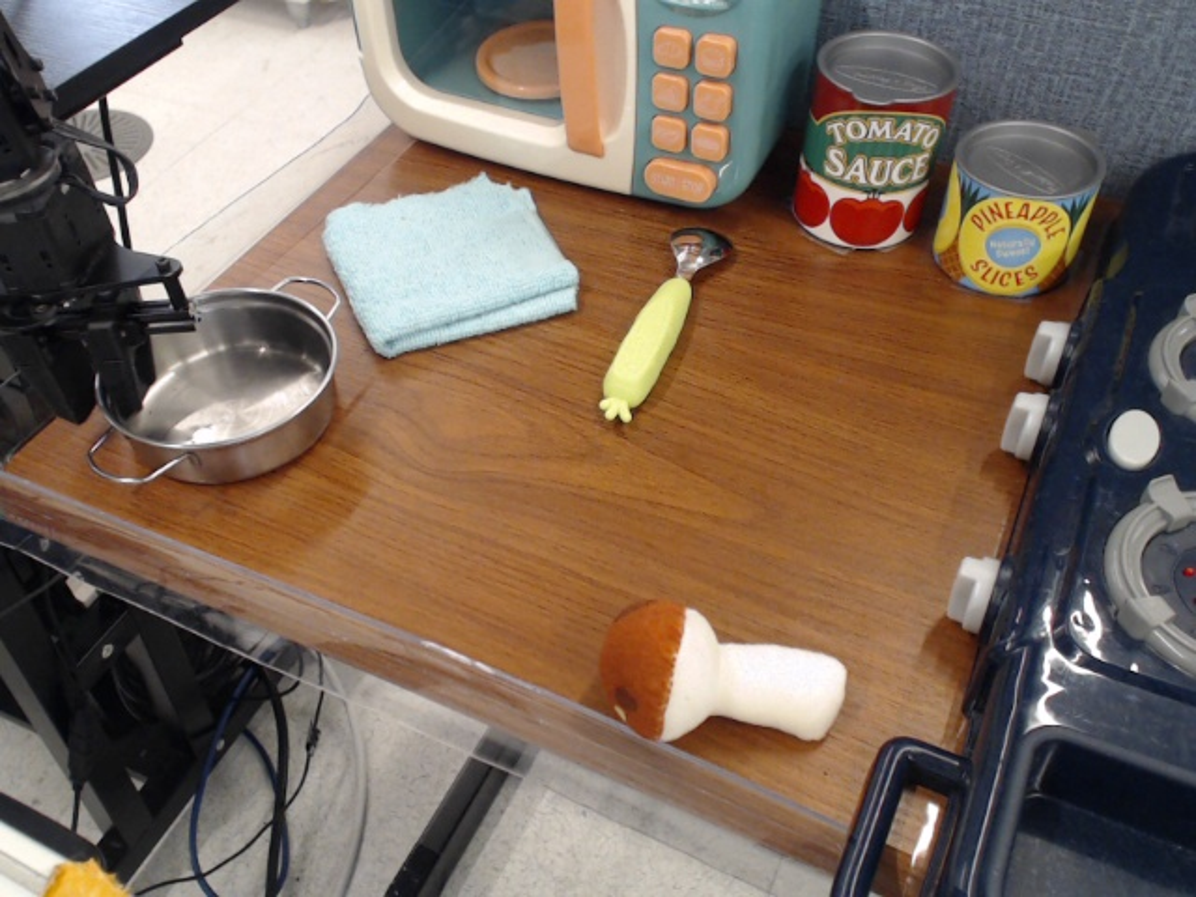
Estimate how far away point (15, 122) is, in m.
0.400
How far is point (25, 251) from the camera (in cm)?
42.4
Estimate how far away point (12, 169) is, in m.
0.405
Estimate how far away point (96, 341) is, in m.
0.448
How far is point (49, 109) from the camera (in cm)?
42.4
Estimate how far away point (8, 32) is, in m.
0.393
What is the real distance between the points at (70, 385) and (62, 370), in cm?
0.8
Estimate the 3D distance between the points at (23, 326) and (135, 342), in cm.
4.2
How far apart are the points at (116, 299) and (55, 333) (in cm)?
3.3
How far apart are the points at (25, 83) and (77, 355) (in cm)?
12.6
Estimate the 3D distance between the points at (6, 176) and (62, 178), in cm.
2.7
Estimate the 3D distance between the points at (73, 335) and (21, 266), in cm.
3.8
